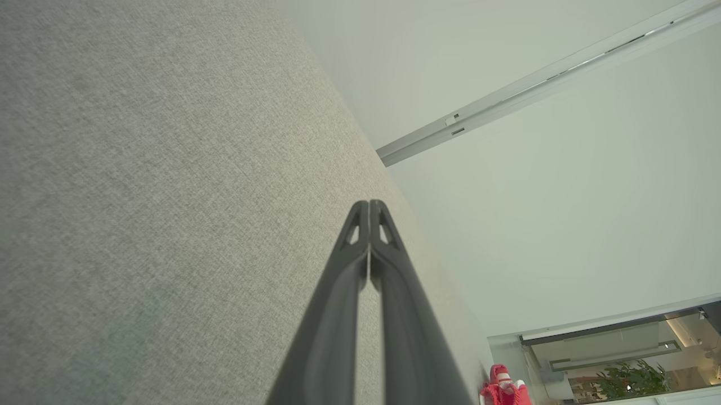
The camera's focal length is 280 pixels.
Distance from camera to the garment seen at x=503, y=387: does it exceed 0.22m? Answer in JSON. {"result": true}
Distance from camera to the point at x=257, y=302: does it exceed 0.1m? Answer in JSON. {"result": true}
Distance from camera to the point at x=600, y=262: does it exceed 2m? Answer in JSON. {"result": false}
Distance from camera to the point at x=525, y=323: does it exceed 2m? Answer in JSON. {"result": false}
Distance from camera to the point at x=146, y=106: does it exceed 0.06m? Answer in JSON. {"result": true}
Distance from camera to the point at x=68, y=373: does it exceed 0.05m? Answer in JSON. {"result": true}
